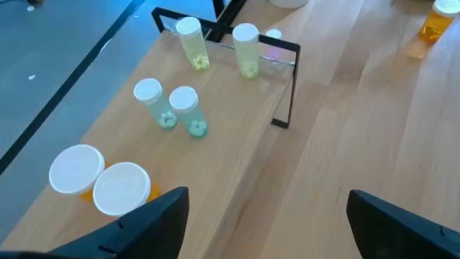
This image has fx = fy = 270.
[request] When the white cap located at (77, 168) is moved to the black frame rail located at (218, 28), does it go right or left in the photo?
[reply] Right
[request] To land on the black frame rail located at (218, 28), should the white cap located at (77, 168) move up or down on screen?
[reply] Up
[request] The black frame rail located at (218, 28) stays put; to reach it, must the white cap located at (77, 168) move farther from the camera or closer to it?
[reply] Farther
